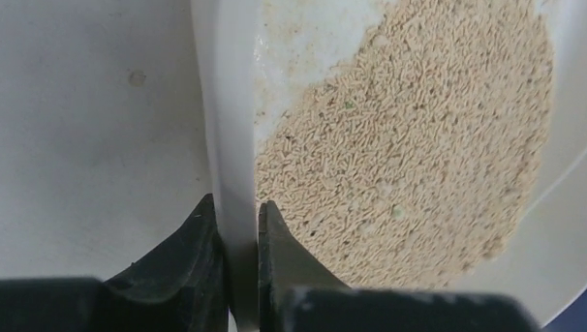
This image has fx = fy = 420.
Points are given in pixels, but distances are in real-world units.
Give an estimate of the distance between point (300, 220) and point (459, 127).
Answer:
about 5 inches
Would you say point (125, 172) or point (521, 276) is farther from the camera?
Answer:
point (521, 276)
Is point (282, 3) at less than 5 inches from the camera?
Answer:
no
